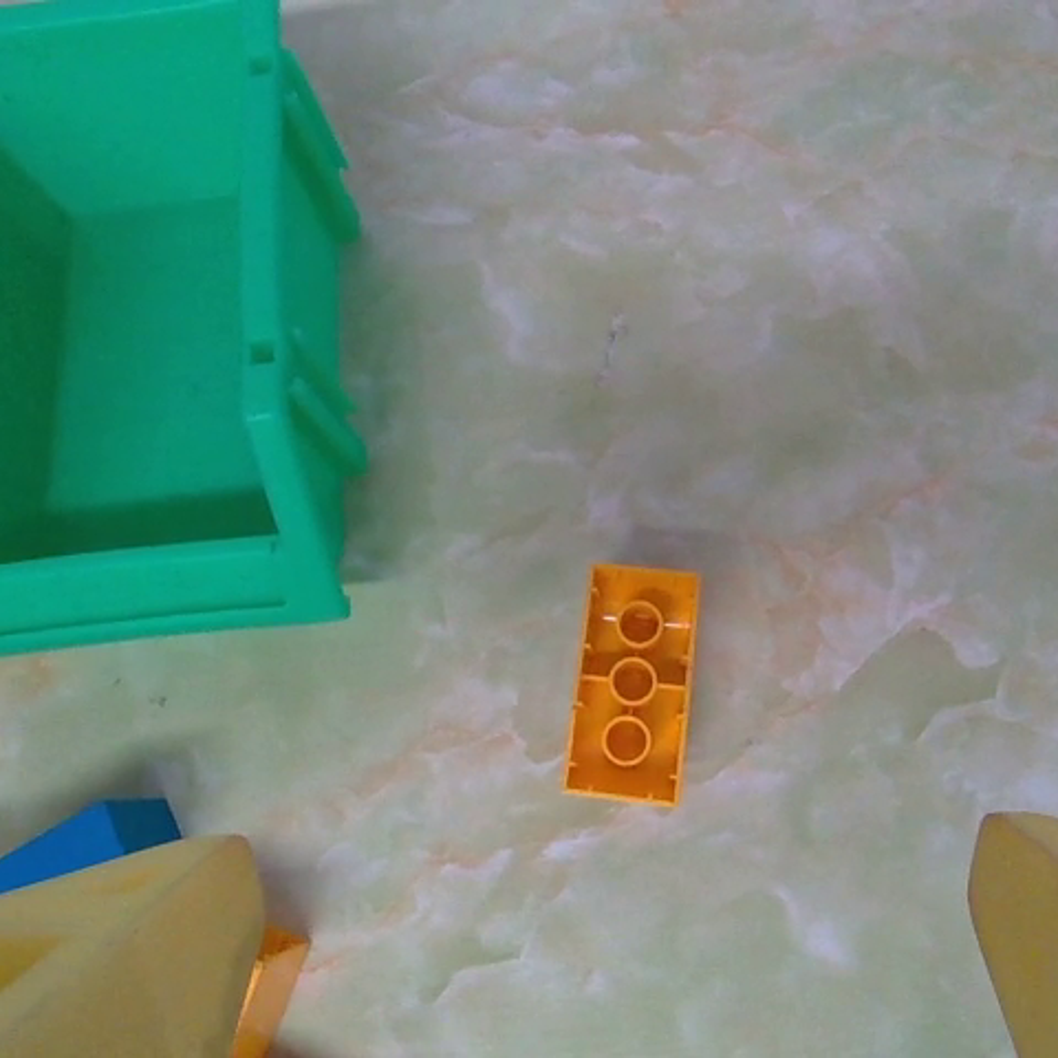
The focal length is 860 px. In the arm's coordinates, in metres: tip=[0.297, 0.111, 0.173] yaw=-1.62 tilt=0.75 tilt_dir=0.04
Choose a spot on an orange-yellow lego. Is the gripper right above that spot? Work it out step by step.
Orange-yellow lego: pixel (627, 739)
Spot straight below the gripper: (658, 829)
Offset right in the image: about -0.007 m
Offset up in the image: about 0.025 m
Image right, in the arm's axes = (cos(yaw), sin(yaw)) = (cos(-1.62), sin(-1.62)) = (-0.049, -0.999)
Image up, in the arm's axes = (-sin(yaw), cos(yaw)) = (0.999, -0.049)
Move = offset right * image right + offset up * image up = -0.007 * (-0.049, -0.999) + 0.025 * (0.999, -0.049) = (0.025, 0.006) m
New position = tip + move = (0.297, 0.111) + (0.025, 0.006) = (0.322, 0.117) m
Distance to move = sqrt(0.025^2 + 0.006^2) = 0.026 m
Lined up (within 0.02 m)? 0.026 >= 0.02, so no
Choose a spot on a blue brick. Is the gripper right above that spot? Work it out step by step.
Blue brick: pixel (113, 827)
Spot straight below the gripper: (658, 829)
Offset right in the image: about -0.143 m
Offset up in the image: about 0.003 m
Image right, in the arm's axes = (cos(yaw), sin(yaw)) = (cos(-1.62), sin(-1.62)) = (-0.049, -0.999)
Image up, in the arm's axes = (-sin(yaw), cos(yaw)) = (0.999, -0.049)
Move = offset right * image right + offset up * image up = -0.143 * (-0.049, -0.999) + 0.003 * (0.999, -0.049) = (0.010, 0.143) m
New position = tip + move = (0.297, 0.111) + (0.010, 0.143) = (0.307, 0.254) m
Distance to move = sqrt(0.010^2 + 0.143^2) = 0.143 m
Lined up (within 0.02 m)? 0.143 >= 0.02, so no
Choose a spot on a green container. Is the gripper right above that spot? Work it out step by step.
Green container: pixel (122, 446)
Spot straight below the gripper: (658, 829)
Offset right in the image: about -0.176 m
Offset up in the image: about 0.125 m
Image right, in the arm's axes = (cos(yaw), sin(yaw)) = (cos(-1.62), sin(-1.62)) = (-0.049, -0.999)
Image up, in the arm's axes = (-sin(yaw), cos(yaw)) = (0.999, -0.049)
Move = offset right * image right + offset up * image up = -0.176 * (-0.049, -0.999) + 0.125 * (0.999, -0.049) = (0.133, 0.170) m
New position = tip + move = (0.297, 0.111) + (0.133, 0.170) = (0.430, 0.281) m
Distance to move = sqrt(0.133^2 + 0.170^2) = 0.216 m
Lined up (within 0.02 m)? 0.216 >= 0.02, so no
